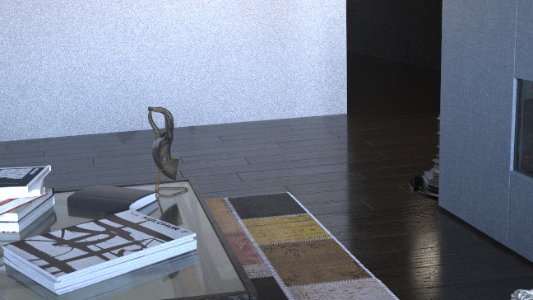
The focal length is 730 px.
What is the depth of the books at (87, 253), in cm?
141.5
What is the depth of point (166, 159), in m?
1.76
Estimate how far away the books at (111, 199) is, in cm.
175.6
